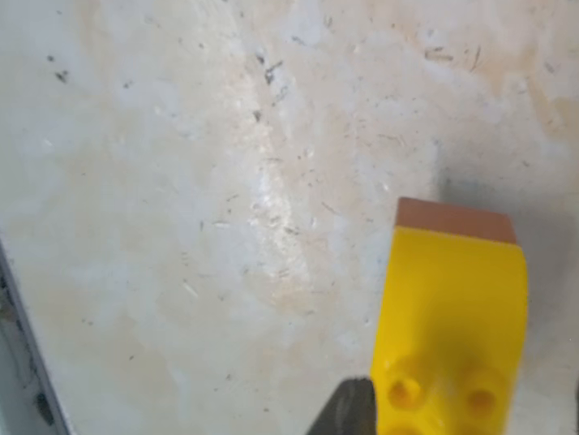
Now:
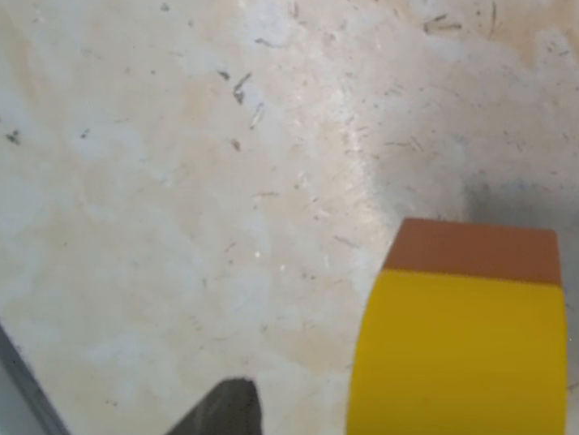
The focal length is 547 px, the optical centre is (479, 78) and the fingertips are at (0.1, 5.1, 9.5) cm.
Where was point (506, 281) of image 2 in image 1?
[490, 241]
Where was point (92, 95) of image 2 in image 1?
[144, 54]
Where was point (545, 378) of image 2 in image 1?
[513, 307]
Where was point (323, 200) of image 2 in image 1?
[318, 171]
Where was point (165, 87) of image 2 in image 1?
[209, 59]
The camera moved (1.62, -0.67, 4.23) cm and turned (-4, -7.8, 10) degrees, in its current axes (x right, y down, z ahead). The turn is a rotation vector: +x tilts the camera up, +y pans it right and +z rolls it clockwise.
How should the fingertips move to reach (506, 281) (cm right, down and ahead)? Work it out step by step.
Same point in image 1: (490, 241)
Lens distortion: small
Corrected for the turn = (490, 241) rotated by (4, 7.8, -10) degrees = (589, 192)
Parallax in y = 192 - 281 = -89 px
Pixels from centre = 192 - 78 = 114 px
Depth = (focal length * move down - pixels from centre * move ahead) / parallax = (547 * (-0.67) - 114 * 4.23) / (-89) = (-366.49 - 482.22) / (-89) = -848.71 / (-89) = 9.5 cm
Right of the camera ≈ 0.5 cm
Down from the camera ≈ 3.3 cm
From the fingertips = (right, down, depth) - fingertips = (0.5, 3.3, 9.5) - (0.1, 5.1, 9.5) = (0.4, -1.8, 0.0) cm
If I closed now, would that point be between the fingertips? maybe
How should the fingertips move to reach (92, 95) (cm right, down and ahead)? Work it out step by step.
Same point in image 1: (144, 54)
Lens distortion: small
Corrected for the turn = (144, 54) rotated by (4, 7.8, -10) degrees = (236, 67)
Parallax in x = 236 - 92 = 144 px
Pixels from centre = 236 - 479 = -243 px
Depth = (focal length * move right - pixels from centre * move ahead) / parallax = (547 * 1.62 - (-243) * 4.23) / 144 = (886.14 - (-1027.89)) / 144 = 1914.03 / 144 = 13.3 cm
Right of the camera = (x - centre x) * depth / focal length = (92 - 479) * 13.3 / 547 = -9.4 cm
Down from the camera = (y - centre y) * depth / focal length = (95 - 78) * 13.3 / 547 = 0.4 cm
From the fingertips = (right, down, depth) - fingertips = (-9.4, 0.4, 13.3) - (0.1, 5.1, 9.5) = (-9.5, -4.7, 3.8) cm
If I closed now, would that point be between the fingertips? no
